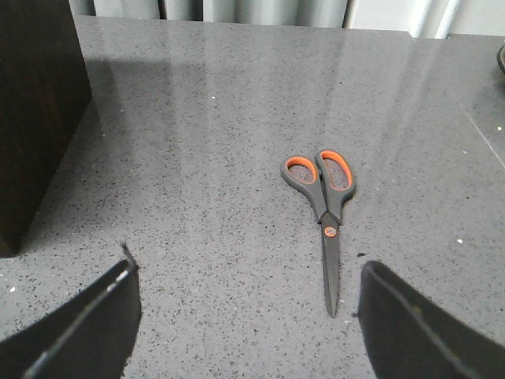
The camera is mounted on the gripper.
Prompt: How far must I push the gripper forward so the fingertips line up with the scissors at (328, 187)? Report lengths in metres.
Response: approx. 0.264 m

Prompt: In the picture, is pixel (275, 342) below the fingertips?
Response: yes

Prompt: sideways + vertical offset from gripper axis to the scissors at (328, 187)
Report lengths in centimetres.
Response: right by 7.7 cm and down by 7.3 cm

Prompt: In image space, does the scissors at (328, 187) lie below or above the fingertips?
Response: above

